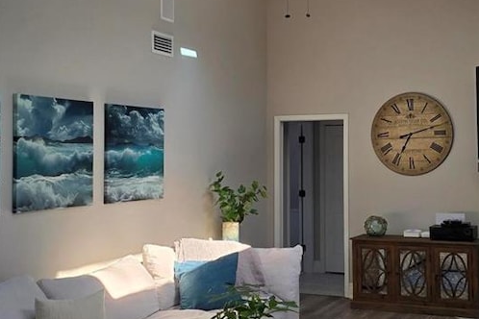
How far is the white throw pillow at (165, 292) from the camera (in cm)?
510.5
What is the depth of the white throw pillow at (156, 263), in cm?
521.1
